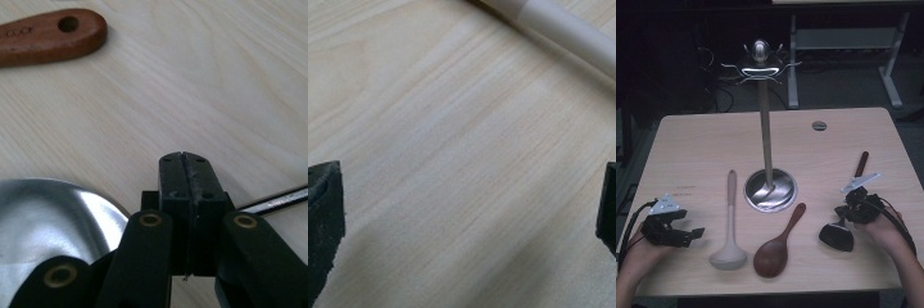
Is point <602, 69> more in the foreground than point <448, 265>? Return a boolean.
False
Can you tell if point <600, 2> is more than 10 cm away from the camera? Return a boolean.
True
Estimate the distance from the camera to point <361, 37>. Reply in plain English.
Depth: 15.4 cm.
